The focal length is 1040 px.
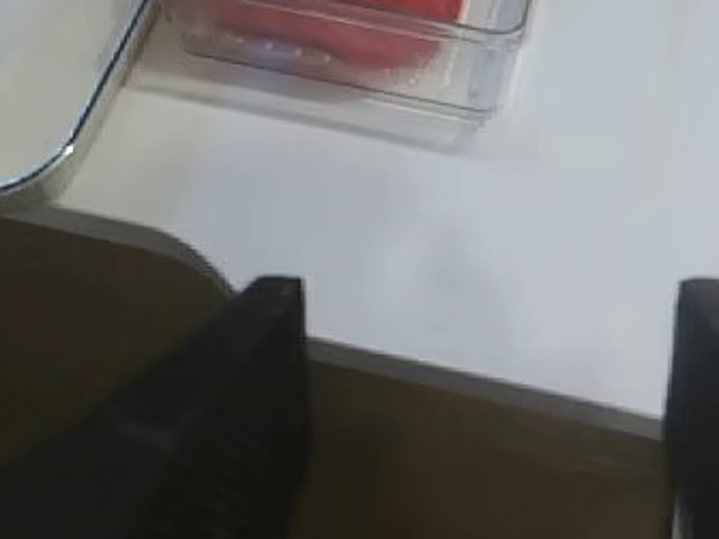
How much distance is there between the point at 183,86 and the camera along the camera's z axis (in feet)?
1.257

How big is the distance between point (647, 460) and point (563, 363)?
1.58 inches

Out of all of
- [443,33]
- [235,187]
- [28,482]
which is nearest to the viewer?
[28,482]

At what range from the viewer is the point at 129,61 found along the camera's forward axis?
38.1 centimetres

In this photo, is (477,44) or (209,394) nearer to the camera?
(209,394)

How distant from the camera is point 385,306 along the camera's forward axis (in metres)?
0.341

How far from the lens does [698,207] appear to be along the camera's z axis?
13.86 inches

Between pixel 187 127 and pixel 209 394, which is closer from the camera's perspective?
pixel 209 394

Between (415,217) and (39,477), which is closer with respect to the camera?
(39,477)

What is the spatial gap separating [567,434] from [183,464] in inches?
10.51

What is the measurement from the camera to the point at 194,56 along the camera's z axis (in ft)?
1.275

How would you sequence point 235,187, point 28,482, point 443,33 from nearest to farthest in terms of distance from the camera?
point 28,482, point 443,33, point 235,187

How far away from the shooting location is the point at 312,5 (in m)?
0.338

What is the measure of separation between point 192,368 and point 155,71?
305 mm

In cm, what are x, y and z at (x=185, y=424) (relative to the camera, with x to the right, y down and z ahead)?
(-1.3, 1.2, 8.8)

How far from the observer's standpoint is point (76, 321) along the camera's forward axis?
1.191m

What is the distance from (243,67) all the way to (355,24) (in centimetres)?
5.8

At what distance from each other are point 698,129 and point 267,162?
0.507 ft

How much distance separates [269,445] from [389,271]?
0.239m

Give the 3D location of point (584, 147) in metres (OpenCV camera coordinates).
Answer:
(0.080, -0.043, 0.365)

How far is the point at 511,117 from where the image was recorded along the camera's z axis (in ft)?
1.221

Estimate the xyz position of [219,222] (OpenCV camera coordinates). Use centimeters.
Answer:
(-4.6, -1.6, 35.8)

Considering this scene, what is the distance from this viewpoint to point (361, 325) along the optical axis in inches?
13.34
